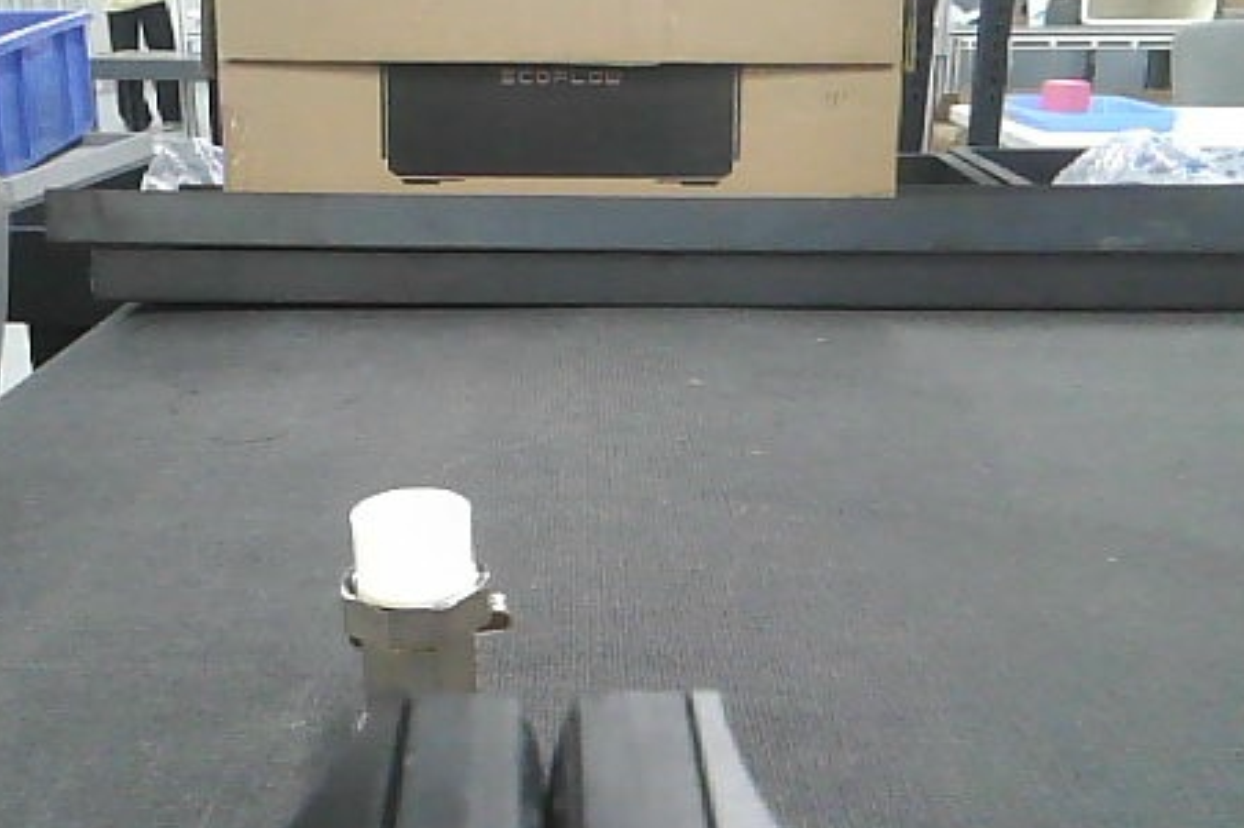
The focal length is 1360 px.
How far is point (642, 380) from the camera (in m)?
0.764
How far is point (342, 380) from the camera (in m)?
0.782
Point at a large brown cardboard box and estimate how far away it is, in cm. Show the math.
Pixel: (447, 15)
Endpoints: (218, 27), (901, 27)
Apparent span = 901 - 218 = 683 px
Actual span: about 43.9 cm
Depth = focal length * actual span / apparent span = 1360 * 43.9 / 683 = 87.4 cm
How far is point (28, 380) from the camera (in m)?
0.813
